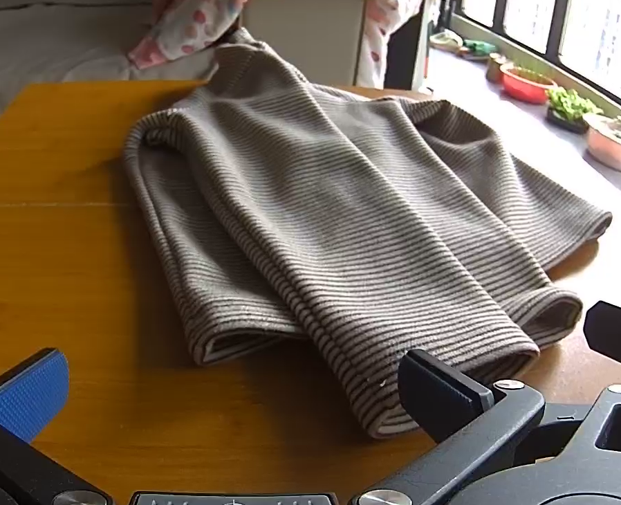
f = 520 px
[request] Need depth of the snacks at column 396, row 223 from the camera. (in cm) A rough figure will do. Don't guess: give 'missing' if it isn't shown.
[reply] missing
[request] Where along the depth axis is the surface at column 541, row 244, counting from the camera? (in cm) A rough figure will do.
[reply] ~33 centimetres
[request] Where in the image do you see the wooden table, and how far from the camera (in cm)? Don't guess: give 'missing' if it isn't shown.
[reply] column 9, row 256, 26 centimetres
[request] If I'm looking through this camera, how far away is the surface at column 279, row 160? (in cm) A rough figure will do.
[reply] ~34 centimetres
